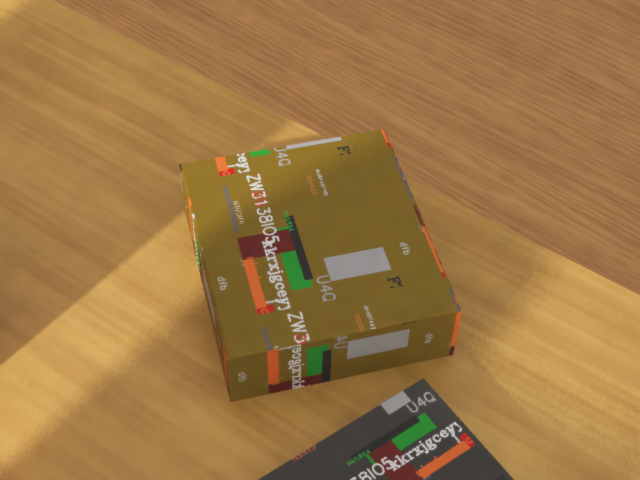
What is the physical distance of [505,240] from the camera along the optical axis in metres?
0.407

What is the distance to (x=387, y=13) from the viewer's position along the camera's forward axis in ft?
4.823

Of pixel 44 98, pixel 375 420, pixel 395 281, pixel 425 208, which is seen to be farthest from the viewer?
pixel 44 98

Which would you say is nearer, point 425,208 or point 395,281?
point 395,281

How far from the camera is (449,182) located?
126.6 centimetres

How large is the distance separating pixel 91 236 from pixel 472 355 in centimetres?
14.9

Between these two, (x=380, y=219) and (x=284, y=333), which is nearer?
(x=284, y=333)

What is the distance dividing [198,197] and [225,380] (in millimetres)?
67

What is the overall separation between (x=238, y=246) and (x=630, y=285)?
0.885 m

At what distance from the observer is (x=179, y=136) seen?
440 mm

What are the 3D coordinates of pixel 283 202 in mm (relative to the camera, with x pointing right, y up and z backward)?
(-13, 13, -380)

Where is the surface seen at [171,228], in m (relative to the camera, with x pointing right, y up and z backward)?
(-0.057, 0.004, -0.408)

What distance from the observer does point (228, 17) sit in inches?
57.42

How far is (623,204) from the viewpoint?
4.094 ft

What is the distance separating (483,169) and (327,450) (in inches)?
38.67

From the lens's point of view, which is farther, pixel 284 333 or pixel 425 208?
pixel 425 208

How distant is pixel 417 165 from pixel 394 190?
2.970 feet

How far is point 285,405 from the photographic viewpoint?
35.8 cm

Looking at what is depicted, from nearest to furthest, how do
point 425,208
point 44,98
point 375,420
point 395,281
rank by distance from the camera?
point 375,420 → point 395,281 → point 425,208 → point 44,98

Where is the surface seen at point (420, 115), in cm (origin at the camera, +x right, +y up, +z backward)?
(12.6, 15.6, -134.0)

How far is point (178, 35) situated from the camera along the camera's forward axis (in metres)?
1.432

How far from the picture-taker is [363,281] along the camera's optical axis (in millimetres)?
358

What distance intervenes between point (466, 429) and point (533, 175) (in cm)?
97.3
